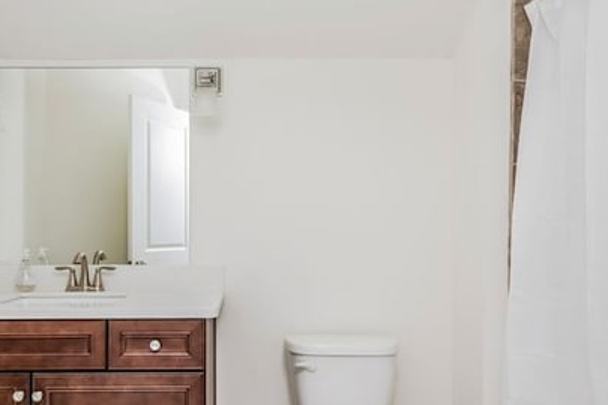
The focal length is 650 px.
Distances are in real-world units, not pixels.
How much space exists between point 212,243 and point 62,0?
103 cm

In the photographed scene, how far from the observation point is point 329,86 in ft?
8.51

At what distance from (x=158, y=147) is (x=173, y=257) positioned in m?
0.43

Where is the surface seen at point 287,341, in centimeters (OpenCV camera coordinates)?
(-6, 51, 238)

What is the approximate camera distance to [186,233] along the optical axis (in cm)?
250

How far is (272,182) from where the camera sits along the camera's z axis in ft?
8.37

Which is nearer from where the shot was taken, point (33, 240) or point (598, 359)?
point (598, 359)

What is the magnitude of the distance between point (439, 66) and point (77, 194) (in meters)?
1.48

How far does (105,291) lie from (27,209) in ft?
1.46

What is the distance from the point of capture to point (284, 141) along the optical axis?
8.42ft

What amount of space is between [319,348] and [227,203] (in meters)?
0.66

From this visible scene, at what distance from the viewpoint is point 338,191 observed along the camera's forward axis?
2.57 m

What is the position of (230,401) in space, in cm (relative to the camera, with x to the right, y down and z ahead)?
(-28, 77, 249)

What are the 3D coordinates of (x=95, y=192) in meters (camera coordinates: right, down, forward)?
(-0.81, -0.04, 2.47)

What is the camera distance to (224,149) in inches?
99.8

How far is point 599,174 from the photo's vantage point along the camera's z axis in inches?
68.4

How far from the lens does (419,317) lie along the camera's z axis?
257cm

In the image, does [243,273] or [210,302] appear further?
[243,273]

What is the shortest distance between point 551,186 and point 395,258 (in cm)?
75

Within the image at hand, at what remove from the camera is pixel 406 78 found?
8.57 feet

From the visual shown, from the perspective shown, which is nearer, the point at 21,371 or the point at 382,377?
the point at 21,371
